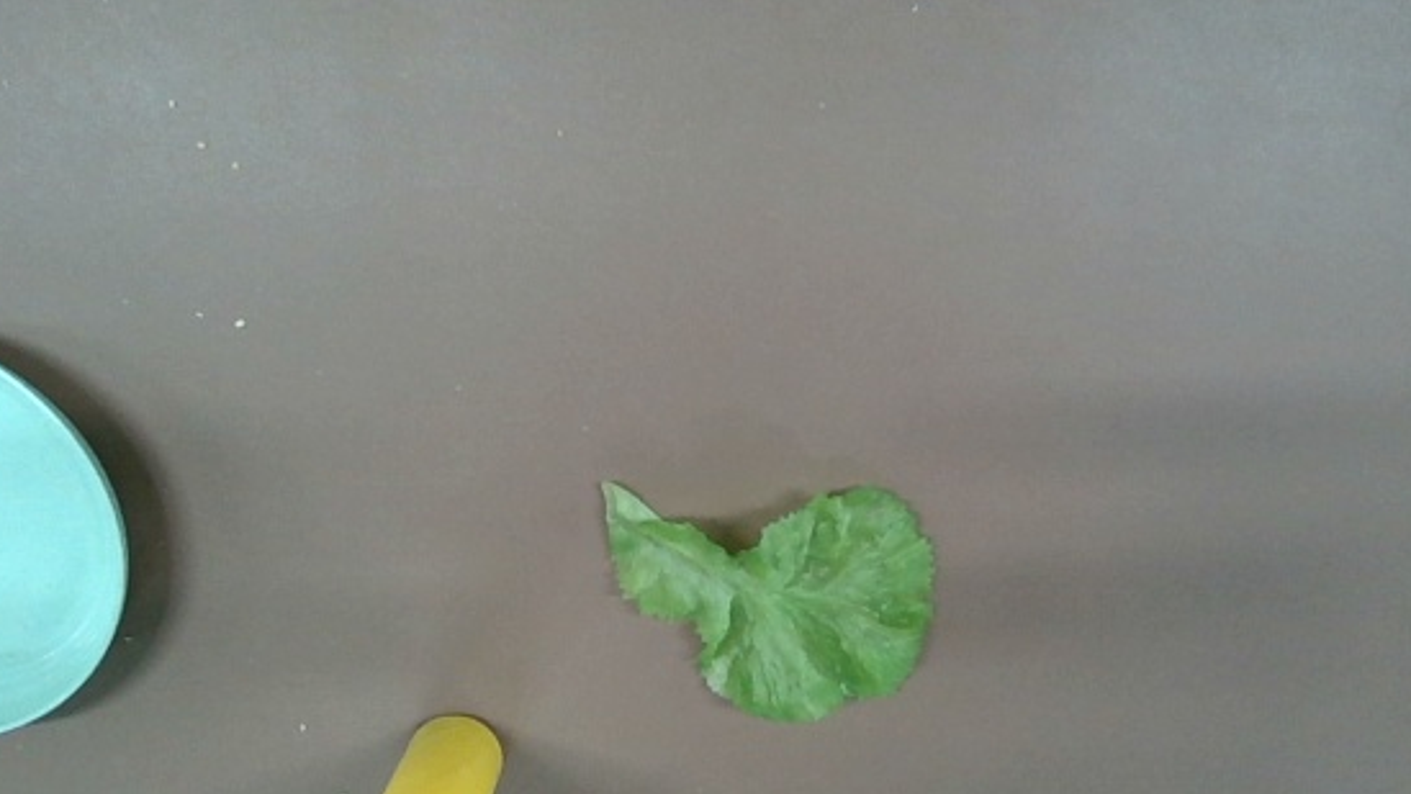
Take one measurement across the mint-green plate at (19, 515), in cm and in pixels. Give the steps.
Actual size ~ 16.3 cm
Edges: (23, 384), (23, 723)
Size in the image = 723 - 384 = 339 px
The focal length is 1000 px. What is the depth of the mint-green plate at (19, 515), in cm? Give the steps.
Depth = focal length * actual size / size in the image = 1000 * 16.3 / 339 = 48.1 cm
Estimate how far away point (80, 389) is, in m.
0.454
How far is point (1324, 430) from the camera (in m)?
0.472
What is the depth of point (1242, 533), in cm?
48.4
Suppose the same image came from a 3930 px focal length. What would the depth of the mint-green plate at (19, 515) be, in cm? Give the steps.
Depth = focal length * actual size / size in the image = 3930 * 16.3 / 339 = 189.0 cm
